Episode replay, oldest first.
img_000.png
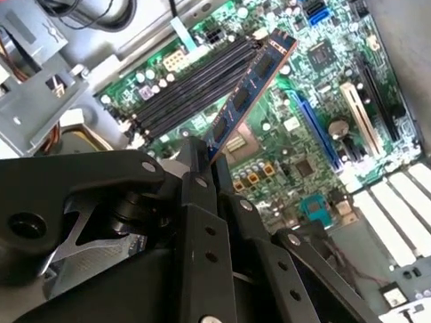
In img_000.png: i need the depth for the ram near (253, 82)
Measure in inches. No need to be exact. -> 6
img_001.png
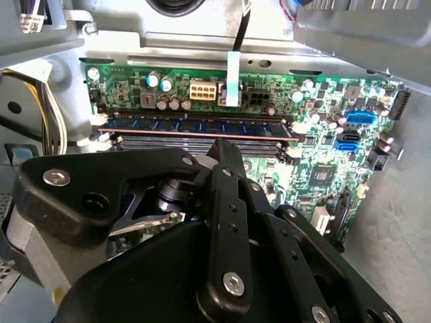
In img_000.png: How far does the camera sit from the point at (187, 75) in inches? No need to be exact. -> 13
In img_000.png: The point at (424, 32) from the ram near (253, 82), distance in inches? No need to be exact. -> 7
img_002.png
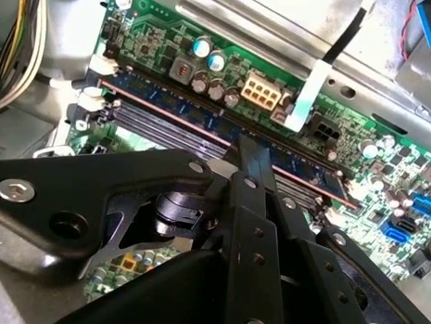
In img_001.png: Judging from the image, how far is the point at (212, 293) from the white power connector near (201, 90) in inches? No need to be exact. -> 6
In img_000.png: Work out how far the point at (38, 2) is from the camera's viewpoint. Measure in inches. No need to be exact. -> 10
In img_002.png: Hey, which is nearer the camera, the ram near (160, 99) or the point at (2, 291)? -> point at (2, 291)
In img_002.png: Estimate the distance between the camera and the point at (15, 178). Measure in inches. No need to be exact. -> 3
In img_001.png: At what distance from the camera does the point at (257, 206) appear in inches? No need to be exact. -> 4
